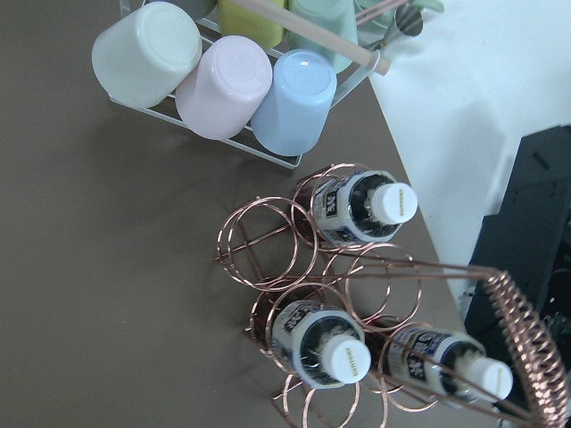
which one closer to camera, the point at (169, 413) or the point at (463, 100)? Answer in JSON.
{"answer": "point at (169, 413)"}
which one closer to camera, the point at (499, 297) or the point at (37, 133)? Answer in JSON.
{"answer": "point at (499, 297)"}
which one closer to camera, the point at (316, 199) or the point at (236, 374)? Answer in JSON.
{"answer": "point at (316, 199)"}
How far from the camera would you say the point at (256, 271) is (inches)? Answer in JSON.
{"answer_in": 19.3}
